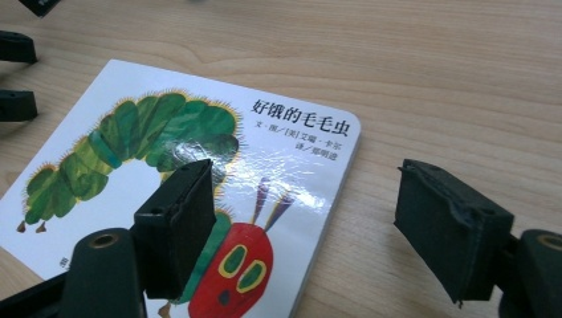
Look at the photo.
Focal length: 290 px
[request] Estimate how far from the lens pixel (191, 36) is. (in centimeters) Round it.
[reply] Approximately 21 centimeters.
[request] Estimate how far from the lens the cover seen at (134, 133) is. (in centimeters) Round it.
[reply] Approximately 16 centimeters.
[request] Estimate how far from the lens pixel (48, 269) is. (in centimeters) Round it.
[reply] Approximately 14 centimeters.
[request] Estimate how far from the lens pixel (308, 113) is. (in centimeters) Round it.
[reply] Approximately 14 centimeters.
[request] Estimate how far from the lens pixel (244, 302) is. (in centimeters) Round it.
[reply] Approximately 11 centimeters.
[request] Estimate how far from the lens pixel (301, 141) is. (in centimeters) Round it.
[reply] Approximately 14 centimeters.
